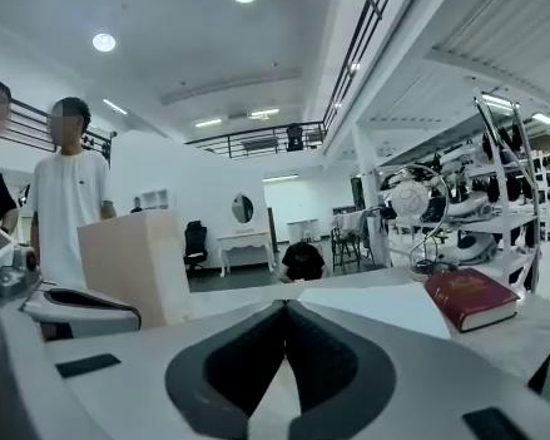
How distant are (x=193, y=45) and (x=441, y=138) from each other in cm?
609.5

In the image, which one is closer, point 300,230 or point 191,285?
point 191,285

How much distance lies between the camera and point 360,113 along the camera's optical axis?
8.133ft

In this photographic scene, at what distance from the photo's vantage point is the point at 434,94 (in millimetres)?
2085

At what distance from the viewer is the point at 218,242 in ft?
11.59

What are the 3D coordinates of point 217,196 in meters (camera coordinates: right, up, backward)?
(-1.212, 0.491, -3.870)

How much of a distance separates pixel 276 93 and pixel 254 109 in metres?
1.34

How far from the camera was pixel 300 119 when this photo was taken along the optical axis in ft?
26.40

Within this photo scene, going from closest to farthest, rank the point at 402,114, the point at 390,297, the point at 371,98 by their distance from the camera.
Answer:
the point at 390,297, the point at 371,98, the point at 402,114

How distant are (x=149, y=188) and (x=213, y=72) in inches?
172.47

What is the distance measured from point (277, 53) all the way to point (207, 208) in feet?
16.85

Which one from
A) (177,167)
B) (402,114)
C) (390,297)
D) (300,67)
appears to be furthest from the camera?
(300,67)

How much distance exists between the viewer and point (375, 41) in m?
1.39

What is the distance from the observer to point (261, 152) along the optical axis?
5704 millimetres

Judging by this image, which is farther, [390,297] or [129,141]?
[129,141]

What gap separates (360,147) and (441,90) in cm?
168.7

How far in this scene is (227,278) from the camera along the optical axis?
3337 millimetres

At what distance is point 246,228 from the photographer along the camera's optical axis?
383.3 centimetres

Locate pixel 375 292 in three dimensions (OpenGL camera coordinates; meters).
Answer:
(0.253, -0.189, -0.432)

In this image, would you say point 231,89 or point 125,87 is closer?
point 125,87

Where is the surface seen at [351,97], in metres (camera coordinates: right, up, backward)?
(1.157, 1.878, -2.424)

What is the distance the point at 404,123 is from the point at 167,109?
827.8 centimetres

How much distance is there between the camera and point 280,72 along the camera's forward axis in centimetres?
549.9
